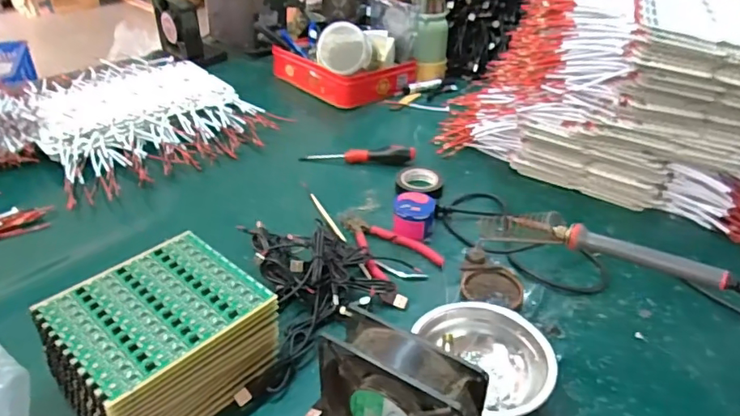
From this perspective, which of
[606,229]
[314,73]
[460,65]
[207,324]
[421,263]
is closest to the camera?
[207,324]

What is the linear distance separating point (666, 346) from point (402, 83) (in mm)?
671

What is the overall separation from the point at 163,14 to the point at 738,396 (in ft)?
3.705

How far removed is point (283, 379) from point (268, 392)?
1.8cm

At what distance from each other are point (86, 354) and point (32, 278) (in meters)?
0.291

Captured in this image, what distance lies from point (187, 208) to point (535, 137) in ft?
1.700

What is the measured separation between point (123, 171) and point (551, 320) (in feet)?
2.035

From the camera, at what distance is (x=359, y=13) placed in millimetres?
1340

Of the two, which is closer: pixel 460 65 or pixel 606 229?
pixel 606 229

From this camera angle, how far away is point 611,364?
0.511m

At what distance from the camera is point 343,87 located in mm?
940

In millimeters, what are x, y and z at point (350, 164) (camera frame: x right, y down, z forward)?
(-30, -68, 826)

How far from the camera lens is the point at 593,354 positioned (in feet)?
1.714

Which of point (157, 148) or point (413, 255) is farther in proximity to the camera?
point (157, 148)

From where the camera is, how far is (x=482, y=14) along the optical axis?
110.8 cm

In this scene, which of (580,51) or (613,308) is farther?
(580,51)

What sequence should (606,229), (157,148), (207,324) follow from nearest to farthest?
(207,324) → (606,229) → (157,148)

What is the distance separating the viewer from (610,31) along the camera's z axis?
65.8 cm

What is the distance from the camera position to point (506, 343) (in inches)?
19.47

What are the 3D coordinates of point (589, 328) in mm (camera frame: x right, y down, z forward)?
(228, 125, 549)

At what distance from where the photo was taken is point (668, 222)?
0.703 metres

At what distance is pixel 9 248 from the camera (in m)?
0.655

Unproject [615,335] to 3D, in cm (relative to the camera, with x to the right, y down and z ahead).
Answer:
(25.3, 13.1, 54.2)
